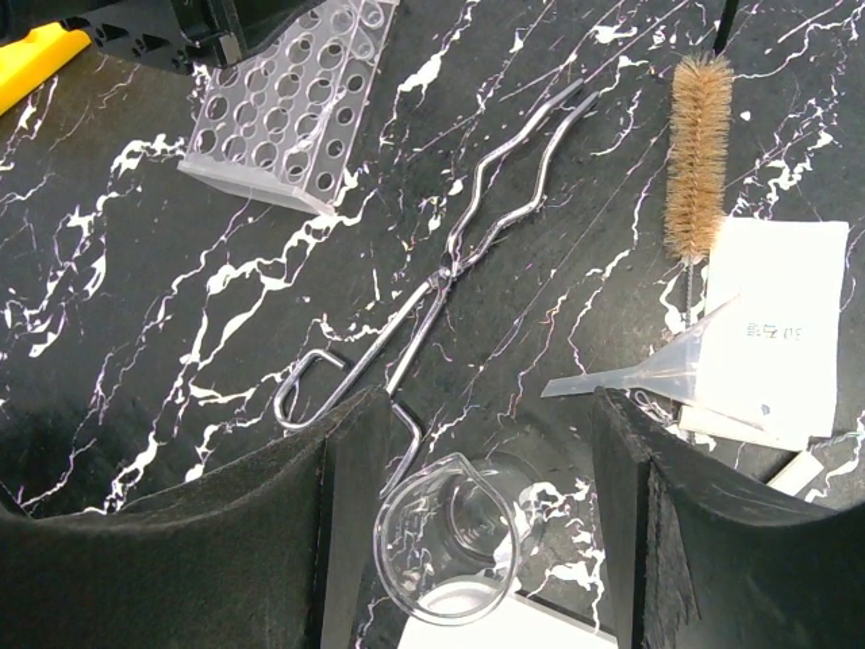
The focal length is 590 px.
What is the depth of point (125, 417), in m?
0.338
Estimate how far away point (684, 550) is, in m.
0.067
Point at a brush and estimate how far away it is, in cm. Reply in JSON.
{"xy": [700, 87], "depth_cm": 26.3}
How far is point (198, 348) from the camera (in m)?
0.332
